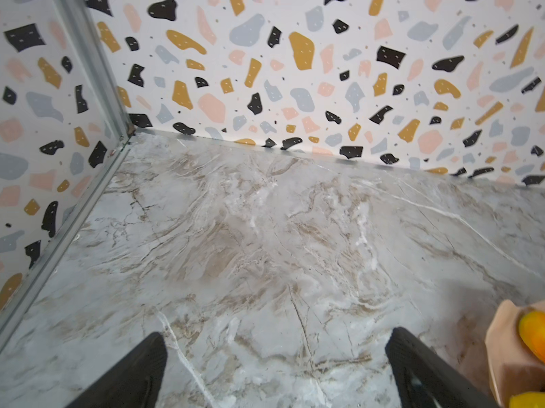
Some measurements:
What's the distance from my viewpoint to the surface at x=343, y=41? 41 cm
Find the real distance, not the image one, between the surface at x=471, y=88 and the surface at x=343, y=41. 27 cm
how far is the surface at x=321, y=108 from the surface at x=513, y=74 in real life 35 cm
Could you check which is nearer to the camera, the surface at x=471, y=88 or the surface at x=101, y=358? the surface at x=101, y=358
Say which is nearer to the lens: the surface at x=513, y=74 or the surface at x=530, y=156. the surface at x=513, y=74
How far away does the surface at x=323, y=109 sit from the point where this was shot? 49 cm
